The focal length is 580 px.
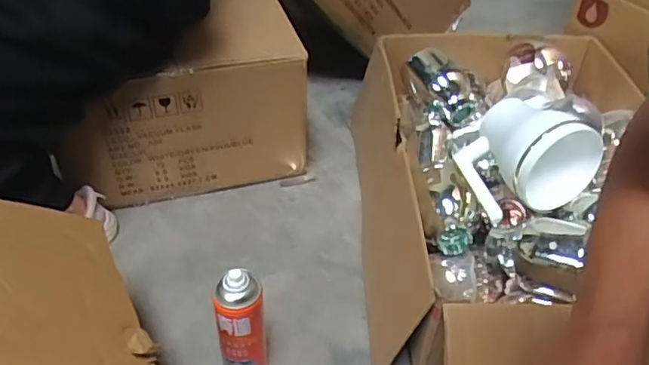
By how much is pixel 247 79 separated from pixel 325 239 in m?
0.31

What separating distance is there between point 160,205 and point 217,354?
344 millimetres

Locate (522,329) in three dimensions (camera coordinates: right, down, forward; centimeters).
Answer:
(23.3, 17.3, 67.8)

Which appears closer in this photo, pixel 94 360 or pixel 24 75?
pixel 94 360

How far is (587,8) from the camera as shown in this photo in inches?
45.20

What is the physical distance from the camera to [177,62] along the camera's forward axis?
990 mm

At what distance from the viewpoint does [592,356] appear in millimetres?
297

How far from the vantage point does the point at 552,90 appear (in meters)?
1.07

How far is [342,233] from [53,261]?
52.0 centimetres

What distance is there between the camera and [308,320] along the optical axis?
0.91 metres

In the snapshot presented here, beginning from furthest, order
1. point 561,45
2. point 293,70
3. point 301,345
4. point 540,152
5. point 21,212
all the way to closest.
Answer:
point 561,45
point 293,70
point 301,345
point 540,152
point 21,212

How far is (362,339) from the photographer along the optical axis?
35.21 inches

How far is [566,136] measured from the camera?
767 mm

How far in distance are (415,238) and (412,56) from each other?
34.5cm

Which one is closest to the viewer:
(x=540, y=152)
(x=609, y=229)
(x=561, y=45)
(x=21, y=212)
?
(x=609, y=229)

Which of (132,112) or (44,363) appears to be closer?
(44,363)

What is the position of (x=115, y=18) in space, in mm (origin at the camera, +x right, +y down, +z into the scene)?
(-308, -242, 852)

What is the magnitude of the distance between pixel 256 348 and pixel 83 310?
9.31 inches

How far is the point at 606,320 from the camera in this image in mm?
304

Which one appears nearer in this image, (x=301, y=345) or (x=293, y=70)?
(x=301, y=345)

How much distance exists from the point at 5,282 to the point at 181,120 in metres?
0.46

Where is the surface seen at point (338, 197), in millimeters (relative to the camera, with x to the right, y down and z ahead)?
(26, 28, 1086)

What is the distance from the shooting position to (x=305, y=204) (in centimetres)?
108.0
